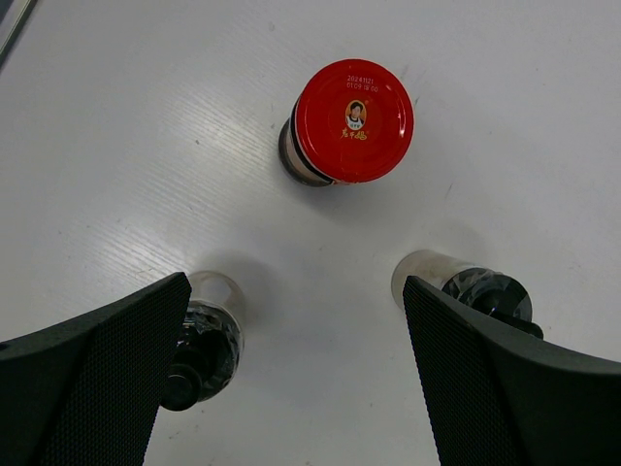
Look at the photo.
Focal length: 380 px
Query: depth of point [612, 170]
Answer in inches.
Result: approximately 15.1 in
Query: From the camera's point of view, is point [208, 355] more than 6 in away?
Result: yes
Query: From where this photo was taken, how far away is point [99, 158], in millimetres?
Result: approximately 306 mm
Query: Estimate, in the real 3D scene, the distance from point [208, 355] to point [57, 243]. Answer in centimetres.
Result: approximately 18.4 cm
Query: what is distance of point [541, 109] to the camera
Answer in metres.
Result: approximately 0.364 m
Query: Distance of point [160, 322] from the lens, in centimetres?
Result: approximately 12.4 cm
